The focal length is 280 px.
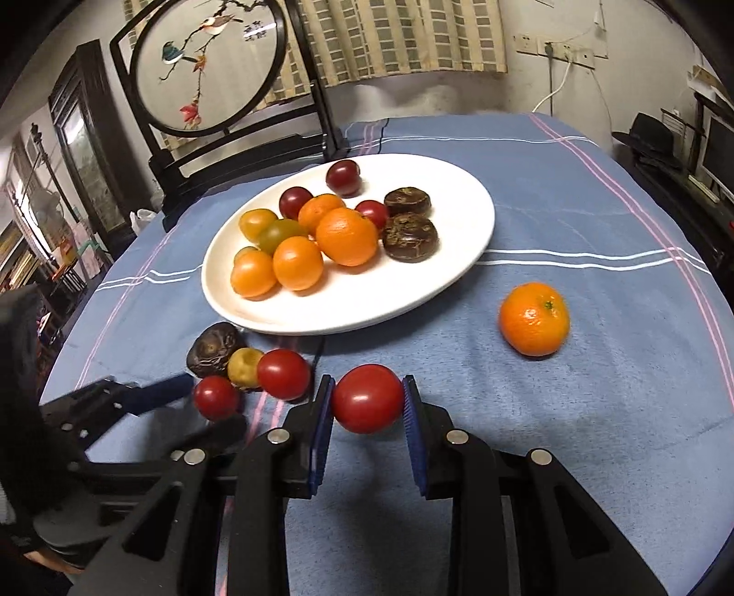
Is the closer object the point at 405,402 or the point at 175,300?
the point at 405,402

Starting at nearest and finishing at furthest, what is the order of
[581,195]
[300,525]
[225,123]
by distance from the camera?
[300,525] < [581,195] < [225,123]

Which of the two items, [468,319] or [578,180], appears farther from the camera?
[578,180]

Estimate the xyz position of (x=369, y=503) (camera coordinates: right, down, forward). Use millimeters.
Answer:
(1, 92, 113)

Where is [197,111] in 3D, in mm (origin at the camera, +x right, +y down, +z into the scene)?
(-285, -333, 315)

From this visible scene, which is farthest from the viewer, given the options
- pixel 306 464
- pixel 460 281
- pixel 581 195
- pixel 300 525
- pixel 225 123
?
pixel 225 123

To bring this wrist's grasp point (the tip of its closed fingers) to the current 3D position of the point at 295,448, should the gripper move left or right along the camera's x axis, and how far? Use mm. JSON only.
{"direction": "left", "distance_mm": 23}

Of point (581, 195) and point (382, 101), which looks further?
point (382, 101)

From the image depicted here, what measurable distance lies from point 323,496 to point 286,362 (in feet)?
0.248

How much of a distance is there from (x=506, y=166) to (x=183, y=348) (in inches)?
16.30

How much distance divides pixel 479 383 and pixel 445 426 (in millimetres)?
67

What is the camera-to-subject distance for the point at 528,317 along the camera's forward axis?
13.3cm

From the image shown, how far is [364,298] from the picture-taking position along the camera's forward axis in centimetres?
19.3

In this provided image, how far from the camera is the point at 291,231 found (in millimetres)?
212

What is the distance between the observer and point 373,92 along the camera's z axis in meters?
0.808

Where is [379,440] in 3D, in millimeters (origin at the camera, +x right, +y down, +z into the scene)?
(5, 66, 134)

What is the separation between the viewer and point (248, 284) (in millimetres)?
196

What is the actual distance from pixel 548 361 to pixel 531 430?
0.045 meters

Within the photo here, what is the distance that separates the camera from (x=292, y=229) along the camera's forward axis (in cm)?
21.3

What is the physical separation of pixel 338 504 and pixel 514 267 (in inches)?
7.64

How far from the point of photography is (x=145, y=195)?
1.134 m

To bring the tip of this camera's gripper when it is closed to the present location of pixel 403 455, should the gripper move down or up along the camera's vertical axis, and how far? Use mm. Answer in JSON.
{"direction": "down", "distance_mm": 35}

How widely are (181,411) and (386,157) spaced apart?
325 mm

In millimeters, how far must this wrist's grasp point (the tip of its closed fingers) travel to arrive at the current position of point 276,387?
55

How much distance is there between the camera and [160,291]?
0.918ft

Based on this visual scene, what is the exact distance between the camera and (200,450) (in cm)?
6.5

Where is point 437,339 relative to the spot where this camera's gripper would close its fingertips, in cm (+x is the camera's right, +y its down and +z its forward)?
(4.0, -2.0, 3.5)
